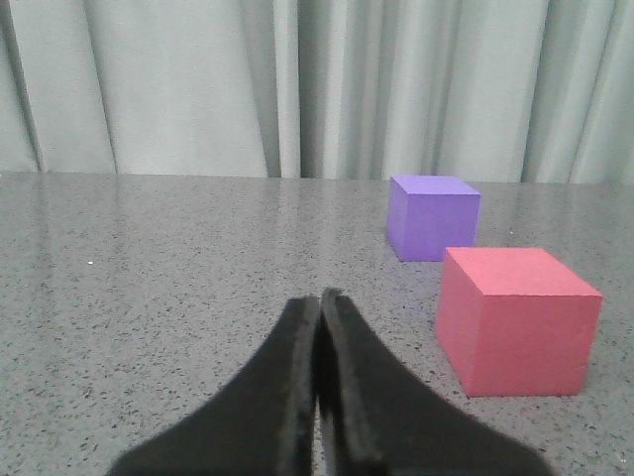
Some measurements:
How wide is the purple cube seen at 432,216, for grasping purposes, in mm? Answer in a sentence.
The real-world width of the purple cube seen at 432,216 is close to 79 mm.
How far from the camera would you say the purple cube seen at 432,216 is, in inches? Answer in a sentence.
In camera coordinates, the purple cube seen at 432,216 has a depth of 15.6 in.
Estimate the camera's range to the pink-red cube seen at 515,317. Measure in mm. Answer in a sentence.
The distance between the lens and the pink-red cube seen at 515,317 is 238 mm.
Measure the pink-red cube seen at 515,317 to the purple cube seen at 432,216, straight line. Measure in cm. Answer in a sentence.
Between the pink-red cube seen at 515,317 and the purple cube seen at 432,216, the distance is 16.7 cm.
